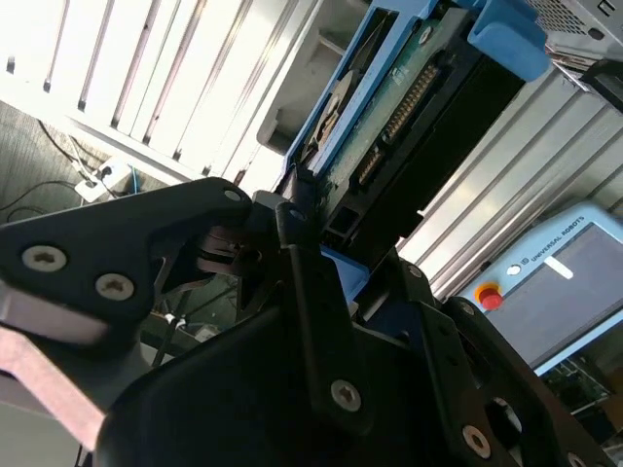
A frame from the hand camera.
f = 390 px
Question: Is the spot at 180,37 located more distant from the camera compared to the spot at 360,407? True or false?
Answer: True.

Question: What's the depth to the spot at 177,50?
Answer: 0.419m.

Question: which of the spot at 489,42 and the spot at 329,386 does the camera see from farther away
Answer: The spot at 489,42.

